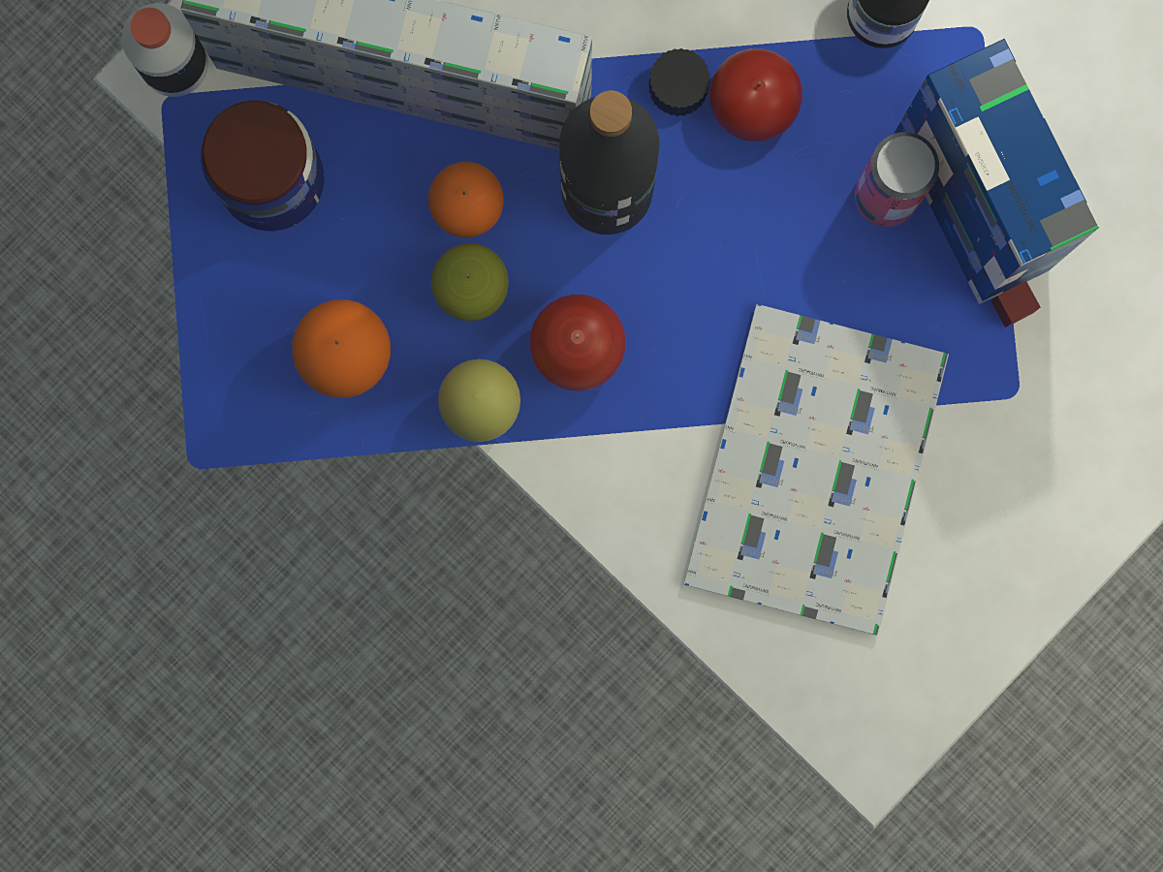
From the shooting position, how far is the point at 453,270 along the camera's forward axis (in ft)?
6.827

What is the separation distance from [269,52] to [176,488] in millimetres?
840

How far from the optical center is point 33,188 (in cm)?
280.3

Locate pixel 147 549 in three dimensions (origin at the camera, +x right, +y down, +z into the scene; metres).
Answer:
(-0.464, 0.122, 2.767)

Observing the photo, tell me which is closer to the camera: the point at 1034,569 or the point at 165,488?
the point at 1034,569

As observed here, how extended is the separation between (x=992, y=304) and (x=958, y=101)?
0.252 m

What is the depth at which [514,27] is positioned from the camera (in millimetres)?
1956

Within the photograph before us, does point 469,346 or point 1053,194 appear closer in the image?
point 1053,194

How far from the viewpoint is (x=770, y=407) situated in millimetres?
2117

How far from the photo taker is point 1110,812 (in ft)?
8.994

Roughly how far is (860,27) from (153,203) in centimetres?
97.1

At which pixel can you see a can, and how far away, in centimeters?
[896, 178], 200.9 centimeters

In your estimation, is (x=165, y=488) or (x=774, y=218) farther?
(x=165, y=488)

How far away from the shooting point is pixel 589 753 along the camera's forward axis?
9.014 ft

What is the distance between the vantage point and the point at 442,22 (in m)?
1.957

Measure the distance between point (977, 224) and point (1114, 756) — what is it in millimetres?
933

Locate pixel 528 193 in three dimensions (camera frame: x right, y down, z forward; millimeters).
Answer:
(-44, -201, 2144)

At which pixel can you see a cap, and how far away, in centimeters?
(678, 81), 211.9 centimeters

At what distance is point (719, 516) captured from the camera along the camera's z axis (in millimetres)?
2109
